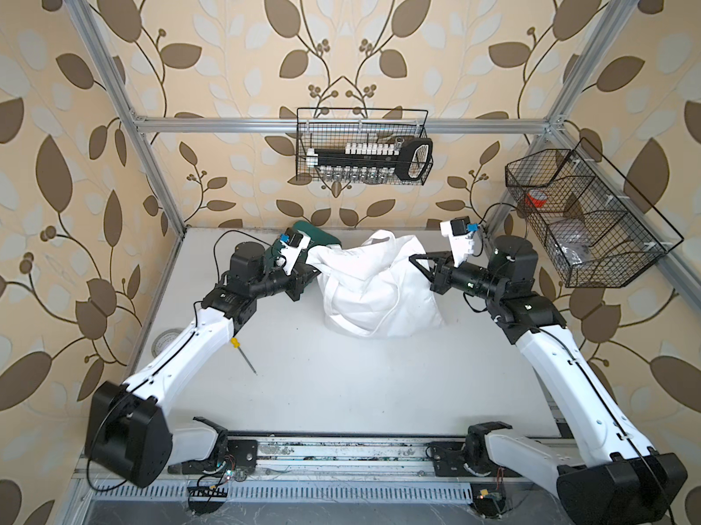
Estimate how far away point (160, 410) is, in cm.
41.9
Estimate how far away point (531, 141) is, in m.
0.990
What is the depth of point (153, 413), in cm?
40.5
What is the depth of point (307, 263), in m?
0.722
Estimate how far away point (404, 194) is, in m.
1.133
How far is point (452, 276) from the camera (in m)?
0.625
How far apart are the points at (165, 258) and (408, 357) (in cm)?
90.3
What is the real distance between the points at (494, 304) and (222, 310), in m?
0.465
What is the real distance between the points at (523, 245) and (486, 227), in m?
0.785
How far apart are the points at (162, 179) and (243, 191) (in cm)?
26.9
